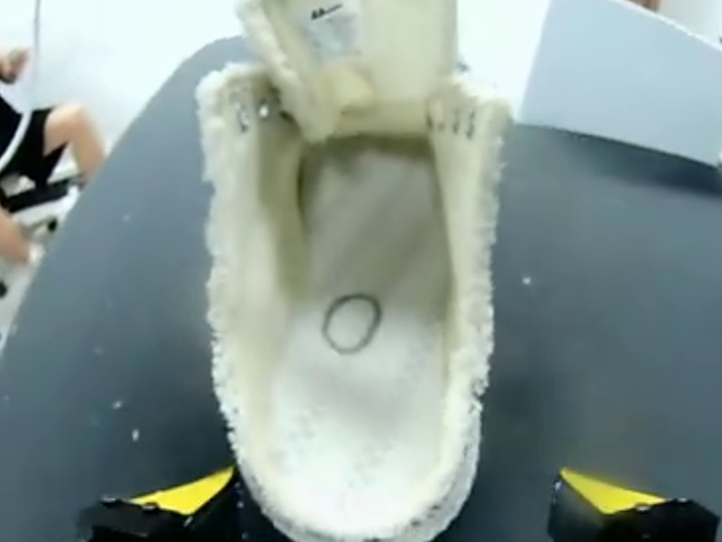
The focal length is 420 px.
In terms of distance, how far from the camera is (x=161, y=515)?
7.2cm

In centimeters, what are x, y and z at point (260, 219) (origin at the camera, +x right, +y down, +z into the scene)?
(-3.6, -1.9, 14.8)

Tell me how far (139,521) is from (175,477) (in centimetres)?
6.9

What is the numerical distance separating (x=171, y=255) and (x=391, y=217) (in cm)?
12.0

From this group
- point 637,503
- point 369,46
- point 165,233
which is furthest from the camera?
point 165,233

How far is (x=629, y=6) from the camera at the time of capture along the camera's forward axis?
0.251 metres

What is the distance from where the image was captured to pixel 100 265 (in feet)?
0.689

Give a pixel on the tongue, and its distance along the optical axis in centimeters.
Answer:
[352, 12], 15.8 centimeters

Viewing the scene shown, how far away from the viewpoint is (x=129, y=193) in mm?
261

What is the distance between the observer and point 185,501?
0.084 meters

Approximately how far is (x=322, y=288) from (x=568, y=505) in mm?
130

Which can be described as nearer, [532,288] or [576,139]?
[532,288]

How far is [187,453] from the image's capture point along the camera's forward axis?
136mm

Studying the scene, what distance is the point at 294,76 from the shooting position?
145mm

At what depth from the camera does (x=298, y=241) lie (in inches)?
7.65

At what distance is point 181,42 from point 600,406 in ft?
5.380

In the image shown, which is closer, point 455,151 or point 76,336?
point 455,151

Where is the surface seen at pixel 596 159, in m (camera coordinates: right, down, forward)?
(0.197, -0.103, 0.313)

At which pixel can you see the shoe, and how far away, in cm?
(352,320), 16.9 cm
